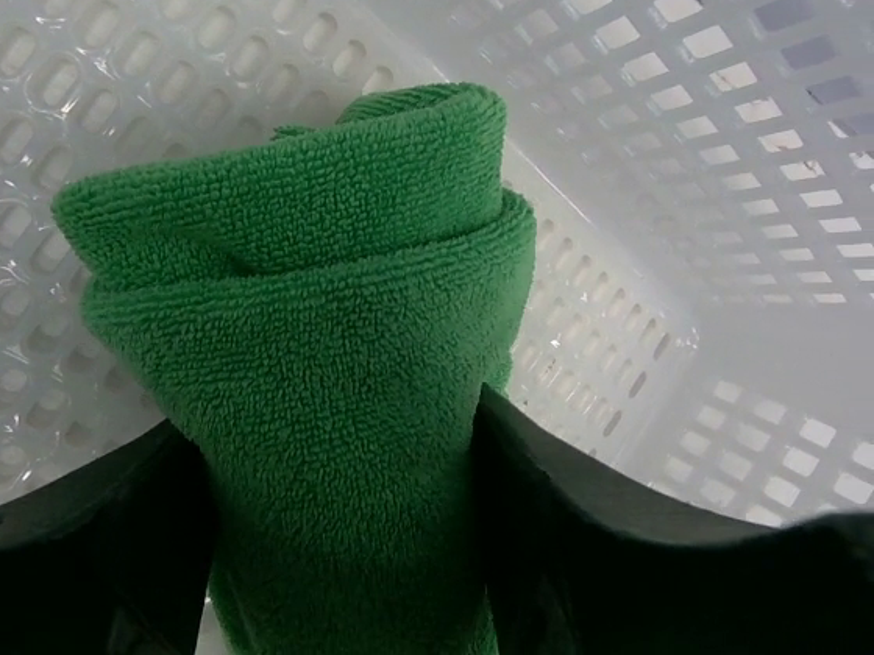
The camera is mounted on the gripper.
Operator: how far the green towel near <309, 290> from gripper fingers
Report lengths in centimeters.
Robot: approx. 6.5 cm
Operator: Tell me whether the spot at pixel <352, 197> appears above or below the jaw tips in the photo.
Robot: above
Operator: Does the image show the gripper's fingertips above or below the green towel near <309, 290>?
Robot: below
